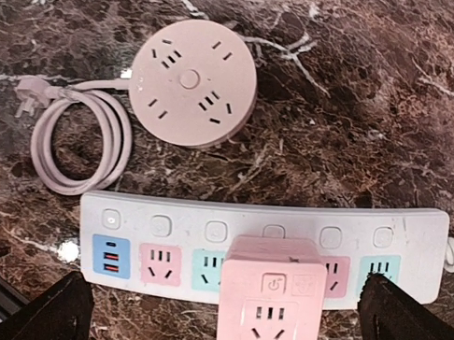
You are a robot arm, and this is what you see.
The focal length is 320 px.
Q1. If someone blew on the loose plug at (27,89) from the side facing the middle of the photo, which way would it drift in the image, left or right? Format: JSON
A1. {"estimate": "left"}

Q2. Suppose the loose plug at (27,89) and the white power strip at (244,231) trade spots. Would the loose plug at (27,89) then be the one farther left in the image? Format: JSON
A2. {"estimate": "no"}

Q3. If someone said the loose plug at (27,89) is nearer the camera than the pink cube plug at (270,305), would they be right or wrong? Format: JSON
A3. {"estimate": "wrong"}

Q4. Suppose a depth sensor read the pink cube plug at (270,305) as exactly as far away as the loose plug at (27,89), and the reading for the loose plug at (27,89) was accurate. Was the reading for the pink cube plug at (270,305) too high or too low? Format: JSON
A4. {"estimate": "too high"}

